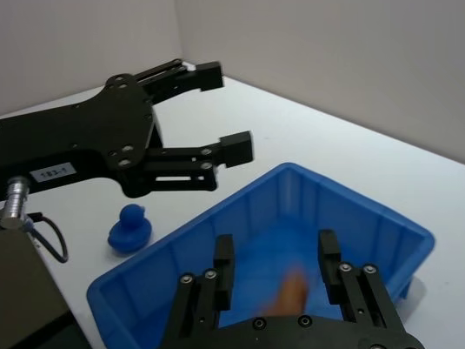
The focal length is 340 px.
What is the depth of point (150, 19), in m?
0.83
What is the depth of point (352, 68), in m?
0.57
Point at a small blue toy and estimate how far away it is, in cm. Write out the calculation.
Location: (130, 228)
Opposite edges: (119, 254), (144, 209)
Span in the image = √((144 - 119)² + (254 - 209)²) = 51 px
True span ≈ 5.5 cm
Depth = focal length × true span / span in the image = 340 × 5.5 / 51 = 36.7 cm
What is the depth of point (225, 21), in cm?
74.5
